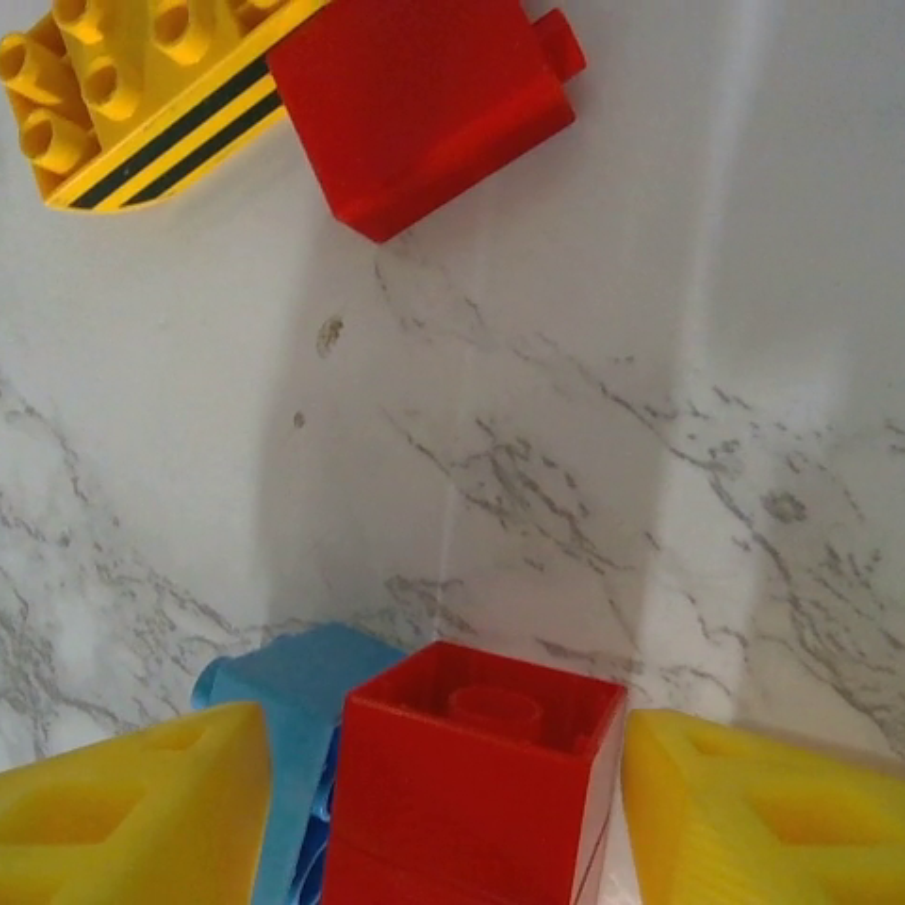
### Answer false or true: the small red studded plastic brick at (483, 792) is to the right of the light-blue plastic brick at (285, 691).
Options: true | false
true

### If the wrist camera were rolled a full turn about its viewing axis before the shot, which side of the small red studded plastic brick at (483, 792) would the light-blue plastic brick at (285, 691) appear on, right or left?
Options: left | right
left

